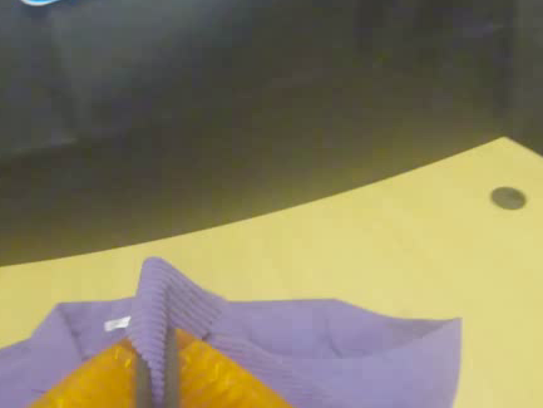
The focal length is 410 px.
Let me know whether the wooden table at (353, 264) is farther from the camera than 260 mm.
Yes
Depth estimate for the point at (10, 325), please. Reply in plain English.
It's 352 mm away.
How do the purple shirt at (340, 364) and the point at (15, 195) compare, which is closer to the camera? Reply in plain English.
It's the purple shirt at (340, 364).
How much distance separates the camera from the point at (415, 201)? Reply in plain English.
496 mm.
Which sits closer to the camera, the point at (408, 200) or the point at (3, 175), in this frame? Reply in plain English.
The point at (3, 175), it seems.
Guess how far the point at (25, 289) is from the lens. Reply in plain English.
407 mm.
